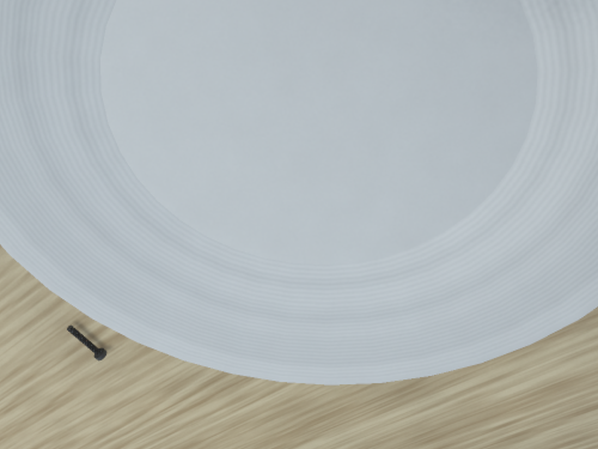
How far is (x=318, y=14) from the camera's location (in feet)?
0.632

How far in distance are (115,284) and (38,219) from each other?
37 millimetres

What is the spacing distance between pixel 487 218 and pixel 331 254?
5.6 centimetres

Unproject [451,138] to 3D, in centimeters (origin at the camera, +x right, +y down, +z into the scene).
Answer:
(4.7, -2.6, 21.7)

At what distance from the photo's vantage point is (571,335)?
0.282 meters

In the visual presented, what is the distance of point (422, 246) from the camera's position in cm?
24.8

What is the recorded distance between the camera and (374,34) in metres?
0.195

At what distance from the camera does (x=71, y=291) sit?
9.82 inches

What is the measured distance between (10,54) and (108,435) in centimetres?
23.1

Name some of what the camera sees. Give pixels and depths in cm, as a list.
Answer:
- plate (300, 149): 22.3 cm
- bolt (83, 339): 30.0 cm

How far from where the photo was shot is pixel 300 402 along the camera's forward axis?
1.075ft

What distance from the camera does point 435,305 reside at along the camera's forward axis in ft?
0.840

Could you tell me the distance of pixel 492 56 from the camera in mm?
198

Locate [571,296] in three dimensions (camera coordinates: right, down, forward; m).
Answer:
(0.091, 0.024, 0.236)

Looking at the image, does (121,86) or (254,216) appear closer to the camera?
(121,86)

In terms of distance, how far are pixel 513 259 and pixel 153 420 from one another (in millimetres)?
203
